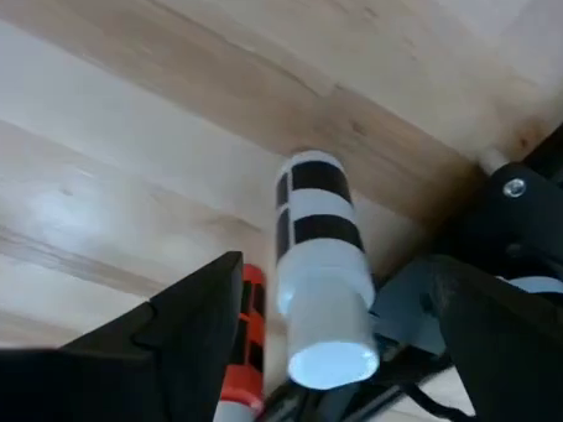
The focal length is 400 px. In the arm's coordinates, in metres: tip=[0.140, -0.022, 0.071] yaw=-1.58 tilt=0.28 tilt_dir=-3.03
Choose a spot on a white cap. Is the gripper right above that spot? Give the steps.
White cap: at (334, 359)
Going straight down, the gripper lands at: (319, 125)
Offset right in the picture ≈ -0.001 m
Offset up in the picture ≈ -0.029 m
Picture right, in the arm's axes = (cos(yaw), sin(yaw)) = (cos(-1.58), sin(-1.58)) = (-0.009, -1.000)
Picture up, in the arm's axes = (-sin(yaw), cos(yaw)) = (1.000, -0.009)
Move = offset right × picture right + offset up × picture up = -0.001 × (-0.009, -1.000) + (-0.029) × (1.000, -0.009) = (-0.029, 0.001) m
Target = tip + move = (0.140, -0.022) + (-0.029, 0.001) = (0.111, -0.021) m
Distance to move = √((-0.029)² + 0.001²) = 0.029 m
Lined up (within 0.02 m)? 0.029 ≥ 0.02, so no
